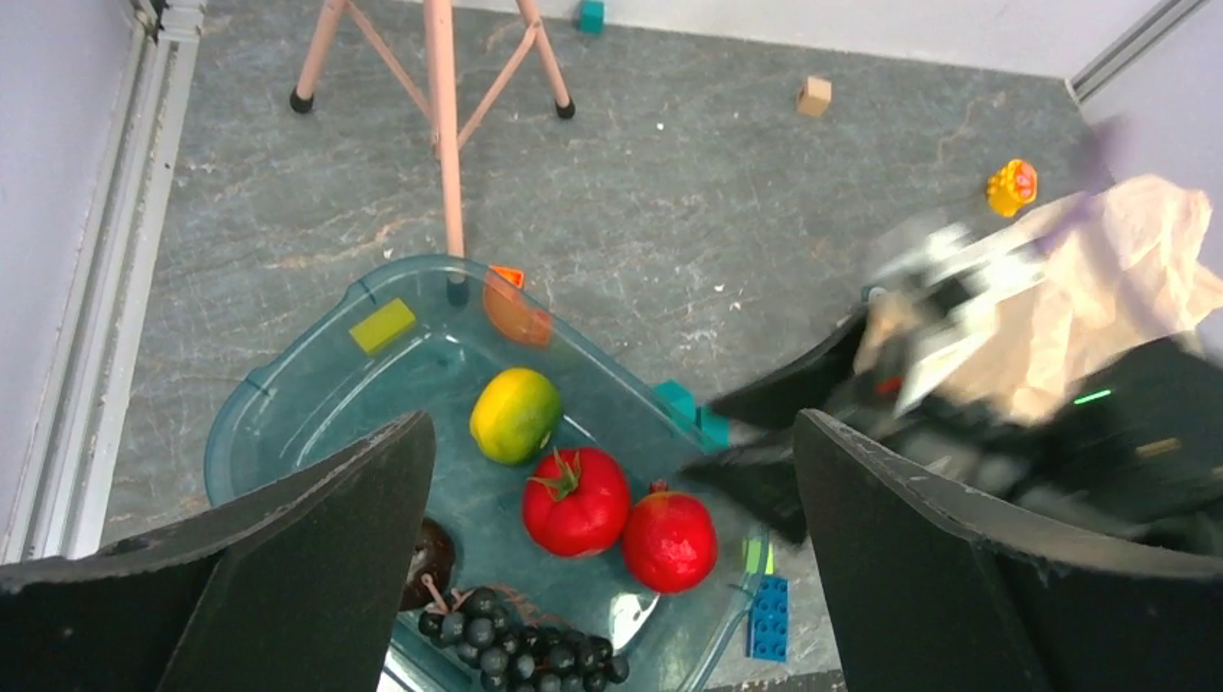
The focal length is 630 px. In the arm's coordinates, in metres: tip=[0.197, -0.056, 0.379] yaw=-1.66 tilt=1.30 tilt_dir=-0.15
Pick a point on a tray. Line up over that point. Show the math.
Tray: pixel (332, 382)
Where the gripper would land: (522, 560)
Error right in the image ≈ -0.160 m
Error up in the image ≈ 0.134 m
Image right, in the arm's axes = (cos(yaw), sin(yaw)) = (cos(-1.66), sin(-1.66)) = (-0.089, -0.996)
Image up, in the arm's axes = (-sin(yaw), cos(yaw)) = (0.996, -0.089)
Move = error right * image right + error up * image up = -0.160 * (-0.089, -0.996) + 0.134 * (0.996, -0.089) = (0.148, 0.147) m
New position = tip + move = (0.197, -0.056) + (0.148, 0.147) = (0.345, 0.091) m
Distance to move = sqrt(0.148^2 + 0.147^2) = 0.209 m
Lined up already (within 0.02 m)? 0.209 >= 0.02, so no
